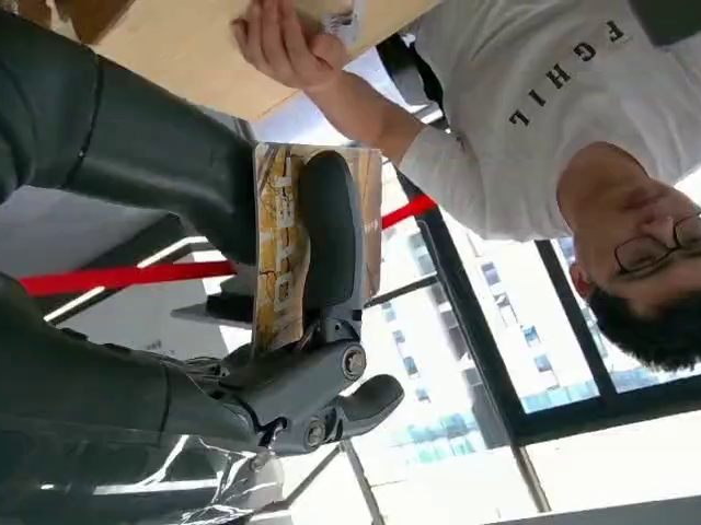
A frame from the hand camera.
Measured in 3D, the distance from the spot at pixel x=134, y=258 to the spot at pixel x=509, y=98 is 2.99 m.
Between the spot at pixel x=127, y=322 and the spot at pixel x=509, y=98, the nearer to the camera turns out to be the spot at pixel x=509, y=98.
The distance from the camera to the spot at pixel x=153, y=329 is 3.17 m.
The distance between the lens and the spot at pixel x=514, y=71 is 0.80 m.
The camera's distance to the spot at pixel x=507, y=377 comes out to 3.32 m.
